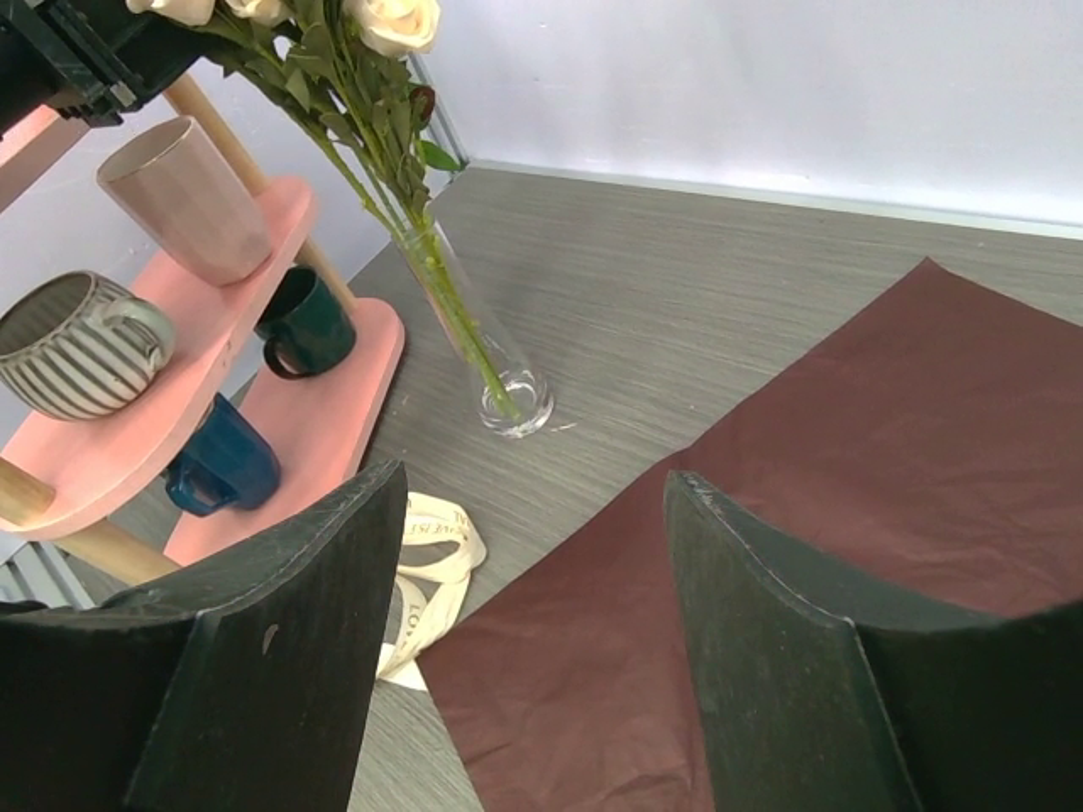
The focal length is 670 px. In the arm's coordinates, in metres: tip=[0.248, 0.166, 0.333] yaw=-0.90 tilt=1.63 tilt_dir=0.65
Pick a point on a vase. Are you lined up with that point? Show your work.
Vase: pixel (510, 389)
Spot straight below the gripper: (726, 806)
Gap right in the picture ≈ -0.124 m
Gap up in the picture ≈ 0.320 m
Picture right, in the arm's axes = (cos(yaw), sin(yaw)) = (cos(-0.90), sin(-0.90)) = (0.622, -0.783)
Picture up, in the arm's axes = (-sin(yaw), cos(yaw)) = (0.783, 0.622)
Move = gap right × picture right + gap up × picture up = -0.124 × (0.622, -0.783) + 0.320 × (0.783, 0.622) = (0.173, 0.296) m
Goal = tip + move = (0.248, 0.166) + (0.173, 0.296) = (0.421, 0.462) m
Length of the move = √(0.173² + 0.296²) = 0.343 m
Lined up (within 0.02 m)? 0.343 ≥ 0.02, so no
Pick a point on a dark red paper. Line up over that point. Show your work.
Dark red paper: pixel (916, 447)
Spot straight below the gripper: (726, 806)
Gap right in the picture ≈ 0.169 m
Gap up in the picture ≈ 0.207 m
Picture right, in the arm's axes = (cos(yaw), sin(yaw)) = (cos(-0.90), sin(-0.90)) = (0.622, -0.783)
Picture up, in the arm's axes = (-sin(yaw), cos(yaw)) = (0.783, 0.622)
Move = gap right × picture right + gap up × picture up = 0.169 × (0.622, -0.783) + 0.207 × (0.783, 0.622) = (0.267, -0.004) m
Goal = tip + move = (0.248, 0.166) + (0.267, -0.004) = (0.515, 0.162) m
Length of the move = √(0.267² + (-0.004)²) = 0.267 m
Lined up before moving (within 0.02 m)? 0.267 ≥ 0.02, so no
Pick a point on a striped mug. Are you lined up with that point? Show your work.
Striped mug: pixel (85, 345)
Spot straight below the gripper: (726, 806)
Gap right in the picture ≈ -0.337 m
Gap up in the picture ≈ 0.232 m
Picture right, in the arm's axes = (cos(yaw), sin(yaw)) = (cos(-0.90), sin(-0.90)) = (0.622, -0.783)
Picture up, in the arm's axes = (-sin(yaw), cos(yaw)) = (0.783, 0.622)
Move = gap right × picture right + gap up × picture up = -0.337 × (0.622, -0.783) + 0.232 × (0.783, 0.622) = (-0.028, 0.408) m
Goal = tip + move = (0.248, 0.166) + (-0.028, 0.408) = (0.220, 0.574) m
Length of the move = √((-0.028)² + 0.408²) = 0.409 m
Lined up (within 0.02 m)? 0.409 ≥ 0.02, so no
